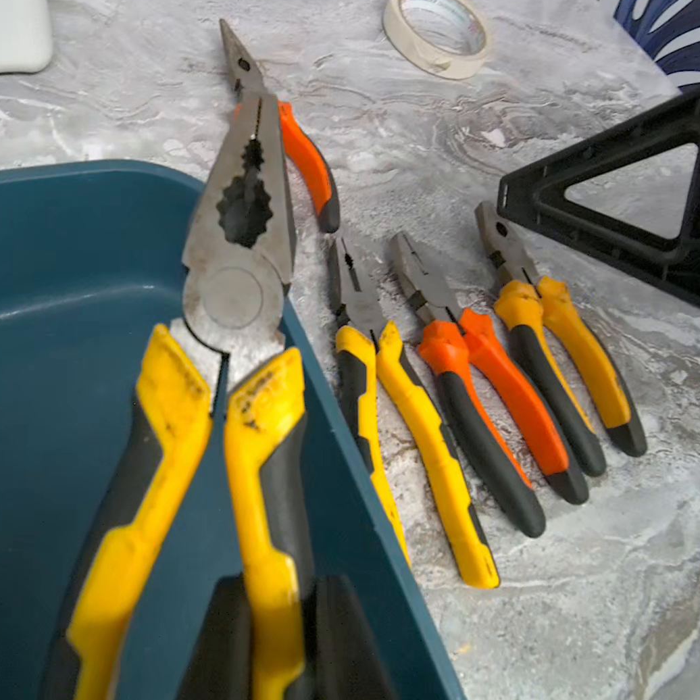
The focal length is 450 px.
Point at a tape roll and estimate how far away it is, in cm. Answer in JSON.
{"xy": [436, 26], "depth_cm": 39.5}
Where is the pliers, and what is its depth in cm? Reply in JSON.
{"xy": [368, 338], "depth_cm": 22.8}
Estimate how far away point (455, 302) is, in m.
0.252
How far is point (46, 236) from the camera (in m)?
0.181
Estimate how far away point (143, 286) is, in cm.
21.9
